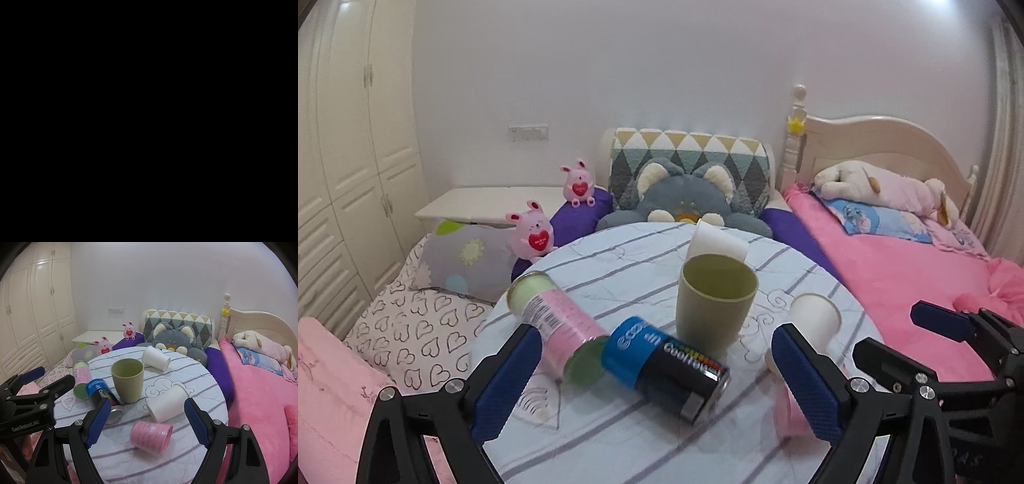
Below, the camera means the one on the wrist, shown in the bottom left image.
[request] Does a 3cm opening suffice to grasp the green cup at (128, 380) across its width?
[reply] no
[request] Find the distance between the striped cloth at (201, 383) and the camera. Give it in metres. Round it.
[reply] 0.35m
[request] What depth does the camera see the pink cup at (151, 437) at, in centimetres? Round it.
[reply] 17cm
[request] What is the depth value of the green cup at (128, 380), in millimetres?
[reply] 242mm
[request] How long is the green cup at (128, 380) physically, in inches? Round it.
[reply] 5in
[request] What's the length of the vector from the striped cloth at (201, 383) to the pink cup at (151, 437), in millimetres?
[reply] 256mm
